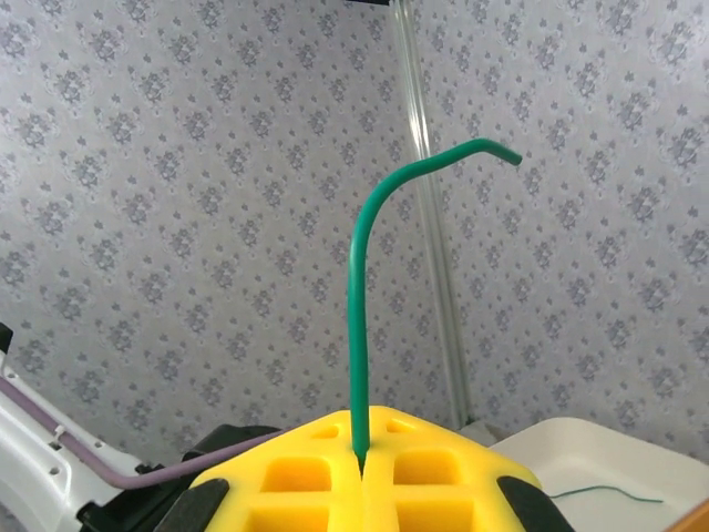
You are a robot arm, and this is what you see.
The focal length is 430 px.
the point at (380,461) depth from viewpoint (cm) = 6.8
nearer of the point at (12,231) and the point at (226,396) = point at (12,231)
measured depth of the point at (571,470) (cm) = 70.3
